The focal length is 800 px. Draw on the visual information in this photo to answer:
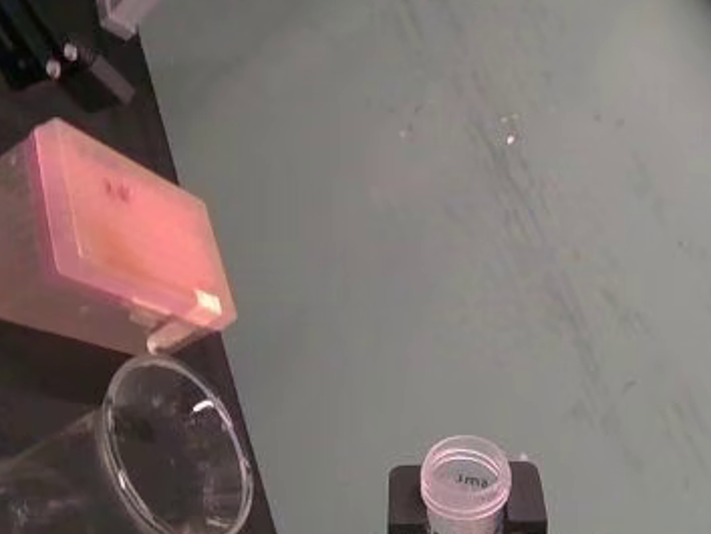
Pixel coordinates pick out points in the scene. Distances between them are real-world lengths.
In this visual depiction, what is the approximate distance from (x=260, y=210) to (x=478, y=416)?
0.37 metres

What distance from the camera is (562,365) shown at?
0.77 m

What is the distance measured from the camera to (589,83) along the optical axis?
2.705 feet

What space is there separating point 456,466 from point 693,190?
0.68 m

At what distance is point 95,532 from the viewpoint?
17.2 centimetres

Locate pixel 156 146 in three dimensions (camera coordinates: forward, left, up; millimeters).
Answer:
(581, 142, 88)

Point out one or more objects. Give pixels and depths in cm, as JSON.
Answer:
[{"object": "test tube", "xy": [462, 514], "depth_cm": 14.6}]

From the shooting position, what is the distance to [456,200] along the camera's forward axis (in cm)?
86.3

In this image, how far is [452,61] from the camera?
2.977 ft

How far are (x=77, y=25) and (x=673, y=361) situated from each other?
575 millimetres

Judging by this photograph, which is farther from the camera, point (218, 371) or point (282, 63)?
point (282, 63)

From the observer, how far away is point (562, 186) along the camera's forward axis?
0.81 metres

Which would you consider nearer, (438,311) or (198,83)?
(438,311)

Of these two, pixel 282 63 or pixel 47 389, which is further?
pixel 282 63

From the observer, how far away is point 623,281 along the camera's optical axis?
759mm

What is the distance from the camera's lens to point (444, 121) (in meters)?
0.89

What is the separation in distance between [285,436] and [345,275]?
189mm

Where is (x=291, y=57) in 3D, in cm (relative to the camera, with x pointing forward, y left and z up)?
(102.1, 8.2, 27.2)
